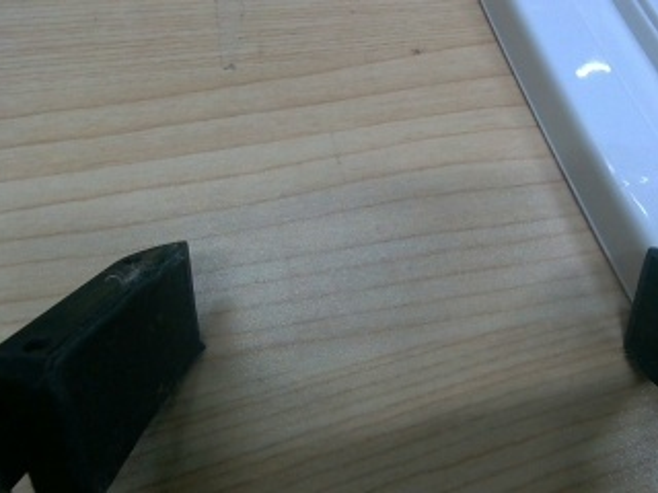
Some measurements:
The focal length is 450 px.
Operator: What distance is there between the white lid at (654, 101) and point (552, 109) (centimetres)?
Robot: 3 centimetres.
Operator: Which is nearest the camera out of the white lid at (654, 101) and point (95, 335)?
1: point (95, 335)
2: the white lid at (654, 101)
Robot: 1
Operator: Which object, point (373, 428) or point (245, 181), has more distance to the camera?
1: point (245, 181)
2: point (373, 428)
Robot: 1
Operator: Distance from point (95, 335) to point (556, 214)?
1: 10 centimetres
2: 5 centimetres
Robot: 1
